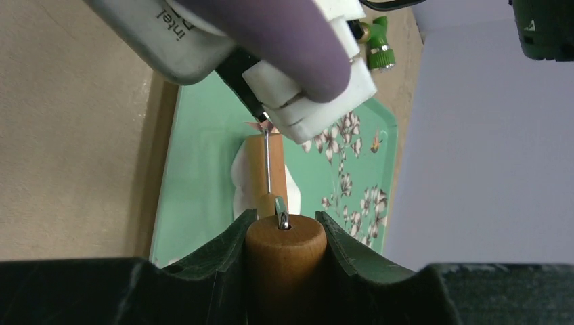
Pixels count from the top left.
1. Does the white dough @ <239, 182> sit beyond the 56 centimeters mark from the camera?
No.
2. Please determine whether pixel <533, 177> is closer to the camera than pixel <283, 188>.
No.
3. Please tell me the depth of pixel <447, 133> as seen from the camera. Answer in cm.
The depth is 63.9 centimeters.
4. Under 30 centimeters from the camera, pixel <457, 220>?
No.
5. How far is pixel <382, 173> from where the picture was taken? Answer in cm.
I'd estimate 53.9 centimeters.
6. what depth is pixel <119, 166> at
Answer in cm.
Depth: 18.1 centimeters.
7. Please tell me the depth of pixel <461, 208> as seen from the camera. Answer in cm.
I'd say 57.6 centimeters.
